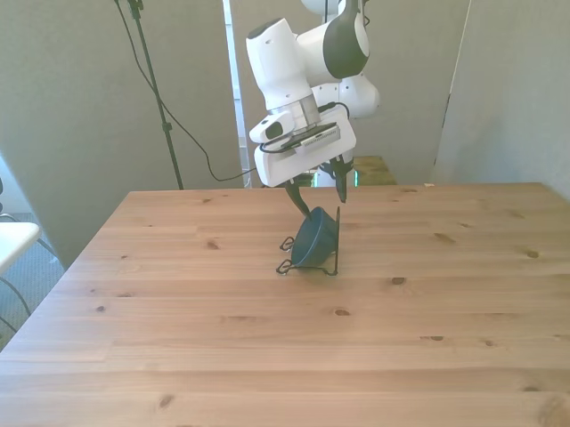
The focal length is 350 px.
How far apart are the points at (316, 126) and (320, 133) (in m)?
0.016
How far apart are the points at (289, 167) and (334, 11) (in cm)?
36.8
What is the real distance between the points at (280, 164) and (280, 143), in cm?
3.8
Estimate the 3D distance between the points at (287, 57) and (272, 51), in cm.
2.5
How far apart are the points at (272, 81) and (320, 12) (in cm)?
29.9
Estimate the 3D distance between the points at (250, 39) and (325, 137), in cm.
21.0
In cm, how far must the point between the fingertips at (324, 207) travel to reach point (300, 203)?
6.2
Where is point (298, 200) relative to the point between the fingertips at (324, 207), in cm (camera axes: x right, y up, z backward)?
-5.4, 1.3, 3.8
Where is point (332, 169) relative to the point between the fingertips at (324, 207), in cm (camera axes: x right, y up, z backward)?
1.4, 7.5, 1.8
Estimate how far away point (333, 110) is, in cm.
66.3
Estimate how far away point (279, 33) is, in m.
0.557
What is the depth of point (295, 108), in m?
0.592
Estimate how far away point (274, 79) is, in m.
0.576
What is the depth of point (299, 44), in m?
0.621
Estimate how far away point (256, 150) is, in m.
0.621
